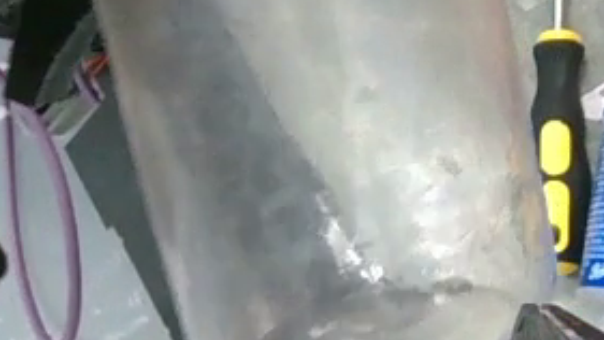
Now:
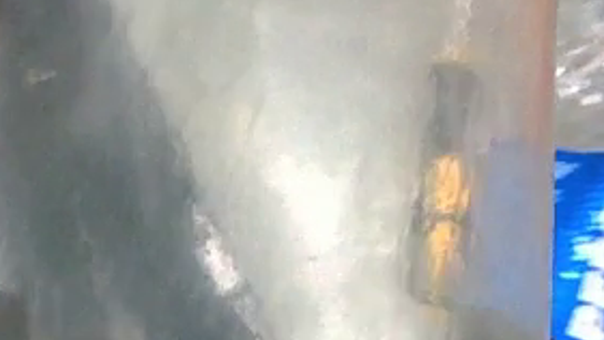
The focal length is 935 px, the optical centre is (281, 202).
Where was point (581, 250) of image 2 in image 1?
out of view
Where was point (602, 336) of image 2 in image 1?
out of view
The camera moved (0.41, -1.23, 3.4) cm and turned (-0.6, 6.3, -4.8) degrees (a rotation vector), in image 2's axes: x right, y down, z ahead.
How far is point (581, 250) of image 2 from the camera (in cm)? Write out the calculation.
Match in image 1: out of view, so can't triangulate
Estimated depth ≈ 31.1 cm
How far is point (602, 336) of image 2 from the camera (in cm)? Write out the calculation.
Match in image 1: out of view, so can't triangulate
Estimated depth ≈ 30.7 cm
